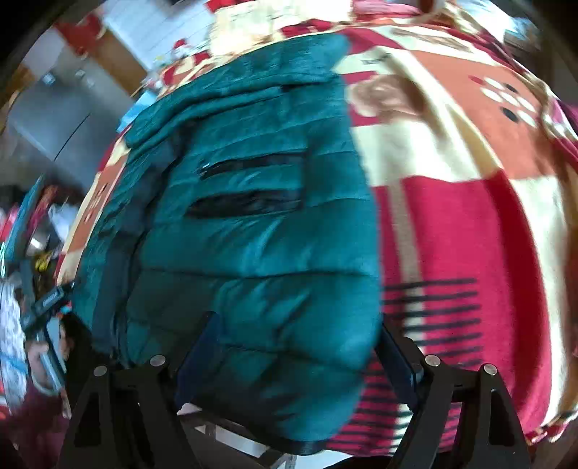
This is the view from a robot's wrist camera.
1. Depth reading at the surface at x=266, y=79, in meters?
~0.213 meters
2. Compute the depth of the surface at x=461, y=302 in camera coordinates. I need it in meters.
~0.105 meters
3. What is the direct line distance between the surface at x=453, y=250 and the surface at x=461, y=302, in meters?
~0.034 meters
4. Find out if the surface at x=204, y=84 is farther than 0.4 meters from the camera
no
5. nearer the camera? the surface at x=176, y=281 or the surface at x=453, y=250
the surface at x=453, y=250
